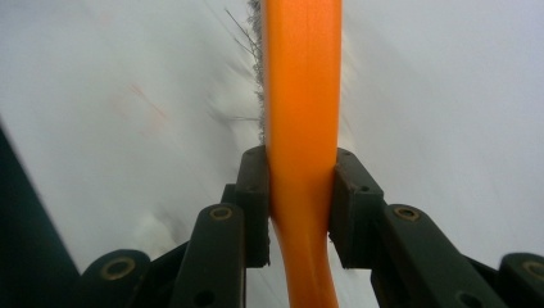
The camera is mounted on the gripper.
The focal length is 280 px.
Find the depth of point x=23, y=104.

233 millimeters

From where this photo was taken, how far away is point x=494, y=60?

227 millimeters

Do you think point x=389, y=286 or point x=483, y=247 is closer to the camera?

point x=389, y=286

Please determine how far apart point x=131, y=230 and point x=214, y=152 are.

85 millimeters

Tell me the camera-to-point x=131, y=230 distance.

209 millimeters

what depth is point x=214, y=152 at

219 millimeters

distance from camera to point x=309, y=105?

84 millimeters

